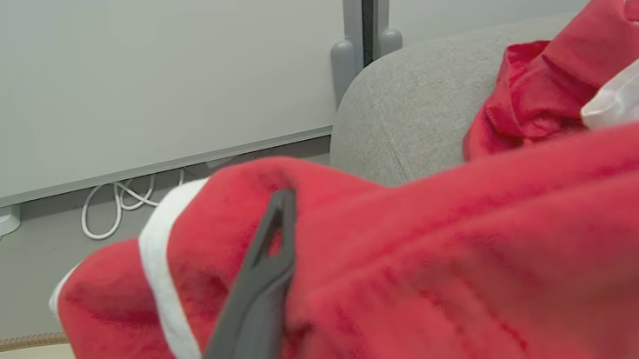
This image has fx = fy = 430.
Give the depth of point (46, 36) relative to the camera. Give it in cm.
Somewhere near 57.8 centimeters.

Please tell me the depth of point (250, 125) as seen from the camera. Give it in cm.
The camera is 75.0 centimeters from point (250, 125).

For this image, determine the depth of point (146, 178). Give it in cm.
Somewhere near 84.3 centimeters.

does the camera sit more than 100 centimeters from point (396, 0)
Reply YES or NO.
NO.

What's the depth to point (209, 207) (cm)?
Around 10.5 centimeters.

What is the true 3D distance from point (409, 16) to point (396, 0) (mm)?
About 36 millimeters, straight-line.

